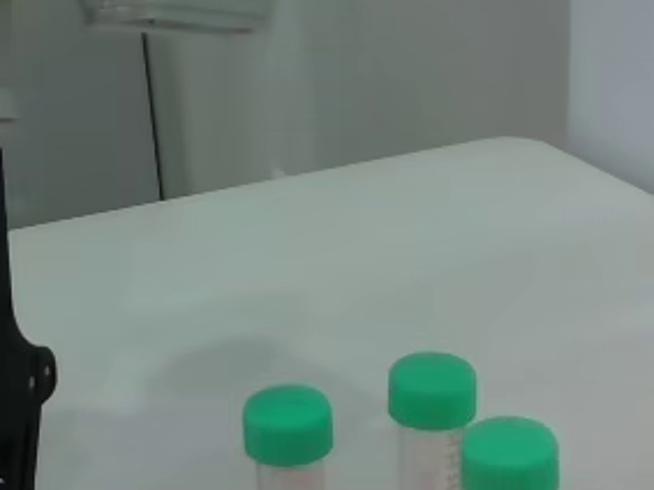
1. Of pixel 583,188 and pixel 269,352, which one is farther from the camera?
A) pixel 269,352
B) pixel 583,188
B)
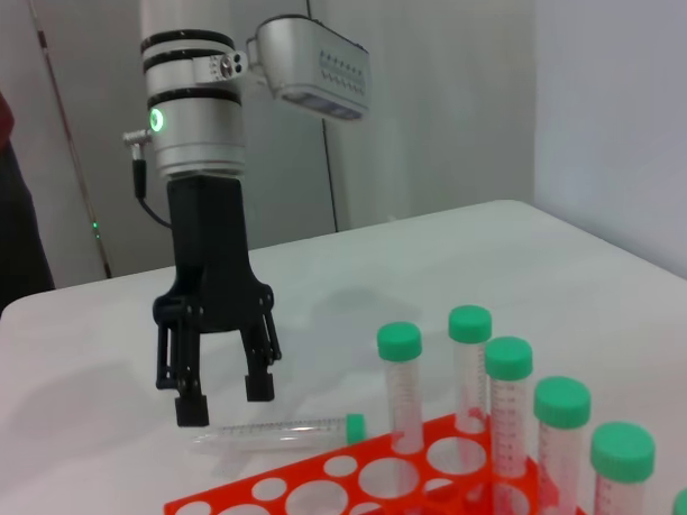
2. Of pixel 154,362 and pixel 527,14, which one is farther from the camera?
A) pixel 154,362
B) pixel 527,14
B)
